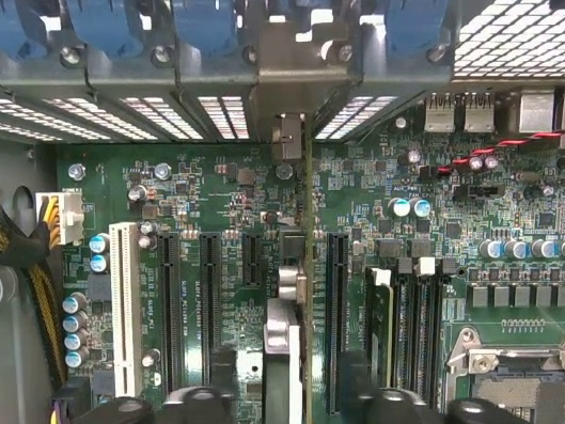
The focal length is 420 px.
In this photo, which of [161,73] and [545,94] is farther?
[545,94]

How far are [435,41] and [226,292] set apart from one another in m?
0.15

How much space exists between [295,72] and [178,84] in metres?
0.03

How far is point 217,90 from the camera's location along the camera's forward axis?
102mm

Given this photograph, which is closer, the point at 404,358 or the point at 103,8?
the point at 103,8

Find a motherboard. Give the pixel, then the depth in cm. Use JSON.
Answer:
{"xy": [188, 186], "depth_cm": 20.3}

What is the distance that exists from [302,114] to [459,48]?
0.176ft

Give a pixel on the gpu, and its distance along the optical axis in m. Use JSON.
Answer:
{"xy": [283, 401], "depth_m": 0.133}

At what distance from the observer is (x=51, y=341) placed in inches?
7.64

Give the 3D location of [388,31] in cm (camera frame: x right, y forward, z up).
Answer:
(2.2, 8.9, 3.7)

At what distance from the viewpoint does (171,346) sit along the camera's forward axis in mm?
204

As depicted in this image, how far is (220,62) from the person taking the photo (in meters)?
0.10

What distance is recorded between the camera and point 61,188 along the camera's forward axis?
0.20 m

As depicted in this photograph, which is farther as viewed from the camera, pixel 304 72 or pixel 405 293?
pixel 405 293

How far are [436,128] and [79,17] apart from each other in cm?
15.6

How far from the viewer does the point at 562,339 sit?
21.4 centimetres

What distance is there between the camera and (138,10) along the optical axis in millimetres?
88

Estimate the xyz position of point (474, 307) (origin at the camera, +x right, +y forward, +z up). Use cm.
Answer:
(9.4, 20.8, -4.7)

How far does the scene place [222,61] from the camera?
0.10 meters
